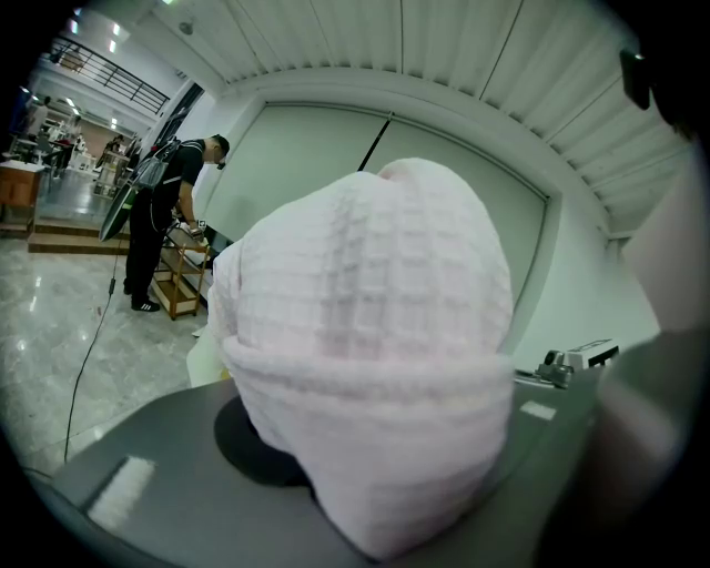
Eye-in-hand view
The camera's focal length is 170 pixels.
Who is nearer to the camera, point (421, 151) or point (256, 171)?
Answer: point (421, 151)
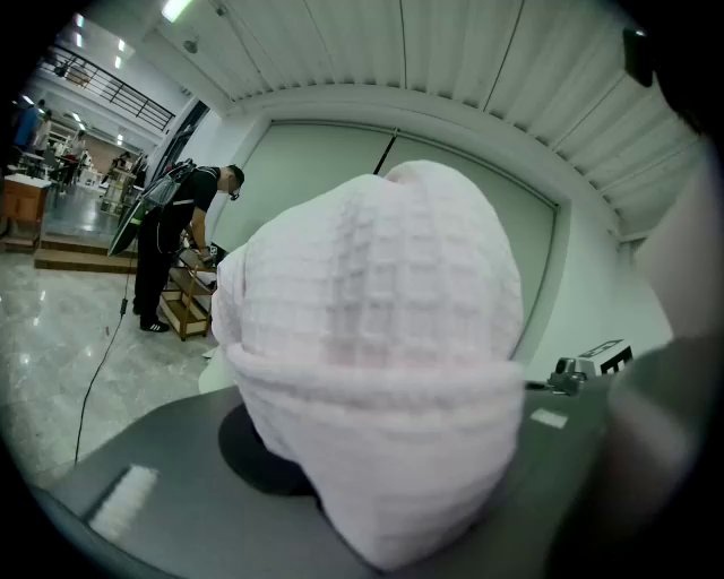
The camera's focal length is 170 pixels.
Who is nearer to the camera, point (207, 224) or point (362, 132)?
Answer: point (362, 132)
